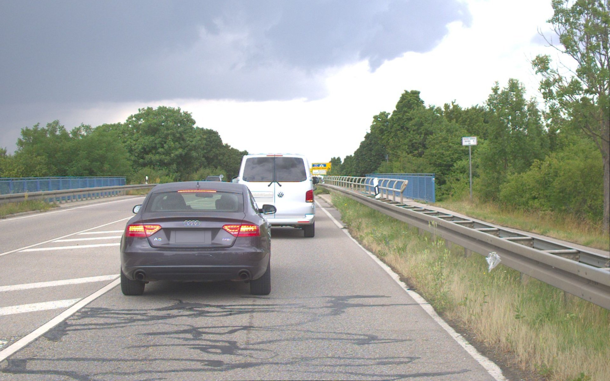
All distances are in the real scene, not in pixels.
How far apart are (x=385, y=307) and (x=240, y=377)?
4374 mm

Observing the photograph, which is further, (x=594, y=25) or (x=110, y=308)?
(x=594, y=25)

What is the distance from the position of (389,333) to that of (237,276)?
8.48 feet

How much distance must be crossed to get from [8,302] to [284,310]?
334cm

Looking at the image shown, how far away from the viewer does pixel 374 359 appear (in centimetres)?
909

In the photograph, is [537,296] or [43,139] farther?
[43,139]

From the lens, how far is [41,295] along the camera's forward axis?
13.5m

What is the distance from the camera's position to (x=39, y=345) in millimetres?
9506

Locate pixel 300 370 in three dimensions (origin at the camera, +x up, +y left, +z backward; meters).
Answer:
(-1.43, 0.02, -8.49)

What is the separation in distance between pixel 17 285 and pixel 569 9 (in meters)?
16.2

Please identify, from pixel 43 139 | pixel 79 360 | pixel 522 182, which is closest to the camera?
pixel 79 360

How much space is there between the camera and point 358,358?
9.02m

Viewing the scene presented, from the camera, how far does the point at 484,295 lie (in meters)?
11.5

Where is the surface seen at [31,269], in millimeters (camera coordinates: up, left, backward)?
(-1294, 4244, -17052)

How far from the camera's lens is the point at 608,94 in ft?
83.6

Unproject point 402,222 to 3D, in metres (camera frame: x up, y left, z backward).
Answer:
(-0.85, -2.42, -26.43)

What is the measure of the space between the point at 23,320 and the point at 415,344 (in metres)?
4.16

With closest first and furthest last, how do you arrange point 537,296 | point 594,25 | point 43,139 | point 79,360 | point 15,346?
point 79,360, point 15,346, point 537,296, point 594,25, point 43,139

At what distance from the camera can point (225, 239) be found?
41.0 feet

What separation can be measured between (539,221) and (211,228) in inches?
778

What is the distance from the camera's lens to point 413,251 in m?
17.5

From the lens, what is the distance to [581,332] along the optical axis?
28.2 feet
